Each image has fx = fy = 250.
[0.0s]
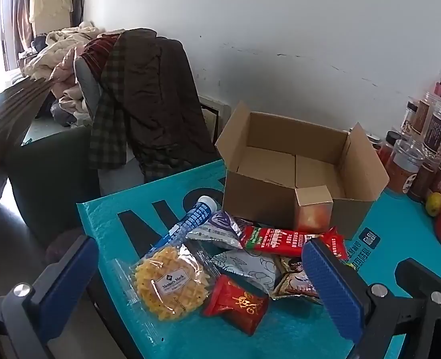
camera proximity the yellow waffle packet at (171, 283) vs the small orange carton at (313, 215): The yellow waffle packet.
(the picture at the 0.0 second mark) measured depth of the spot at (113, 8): 144.4 cm.
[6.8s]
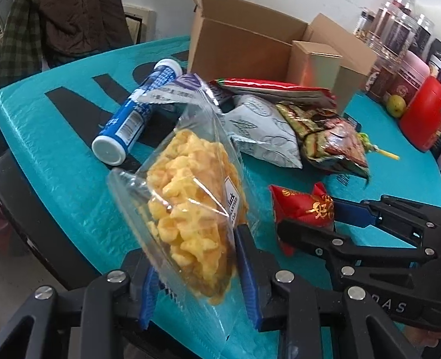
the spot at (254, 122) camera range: 20.2 cm.
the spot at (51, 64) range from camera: 55.6 cm.
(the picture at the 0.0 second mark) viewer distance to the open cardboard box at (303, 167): 51.9 cm.
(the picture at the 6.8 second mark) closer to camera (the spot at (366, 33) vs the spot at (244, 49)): The spot at (244, 49).
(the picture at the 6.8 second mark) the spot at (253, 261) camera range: 9.0 cm.
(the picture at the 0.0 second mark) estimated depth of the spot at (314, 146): 53.3 cm.
